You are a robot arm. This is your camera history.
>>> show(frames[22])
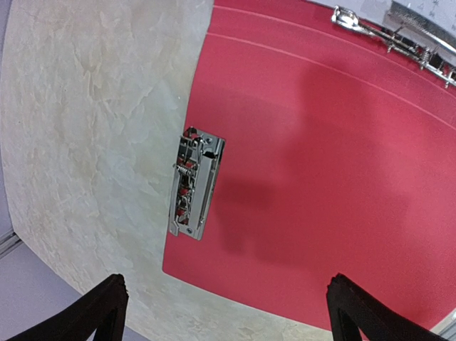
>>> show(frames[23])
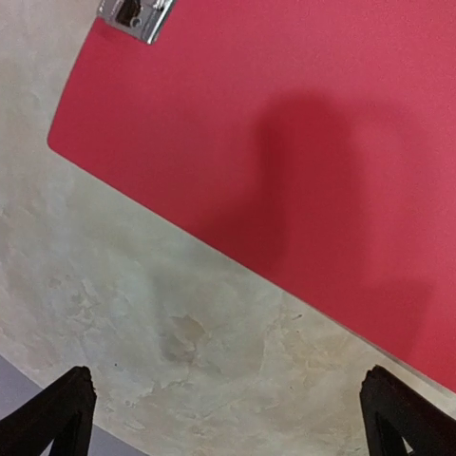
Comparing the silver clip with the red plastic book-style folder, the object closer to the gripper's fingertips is the red plastic book-style folder.
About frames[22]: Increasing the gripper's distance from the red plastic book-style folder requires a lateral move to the left.
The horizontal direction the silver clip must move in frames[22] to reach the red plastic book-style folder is right.
